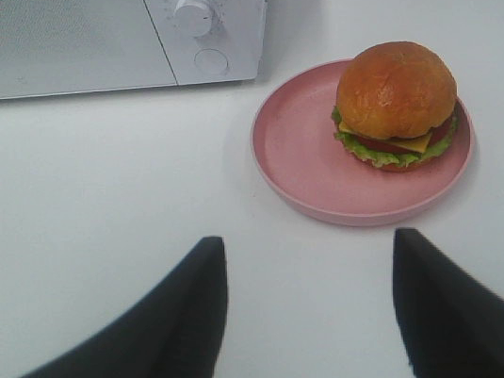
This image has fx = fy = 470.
the round button near <210, 60> width (real): 36 mm
the burger near <394, 117> width (real): 102 mm
closer to camera (the round button near <210, 60> vs the burger near <394, 117>): The burger
the white microwave near <105, 10> range from camera: 468 mm
